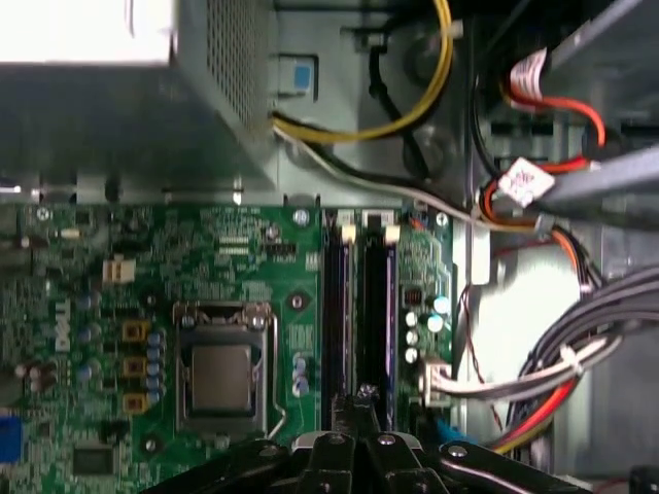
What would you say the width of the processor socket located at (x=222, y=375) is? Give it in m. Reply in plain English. The width across the processor socket located at (x=222, y=375) works out to 0.046 m.
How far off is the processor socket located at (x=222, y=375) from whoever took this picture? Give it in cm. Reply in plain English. The camera sees the processor socket located at (x=222, y=375) at a depth of 20.5 cm.
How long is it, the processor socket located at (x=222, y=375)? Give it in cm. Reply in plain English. Measured along its longest side, the processor socket located at (x=222, y=375) is about 6.6 cm.
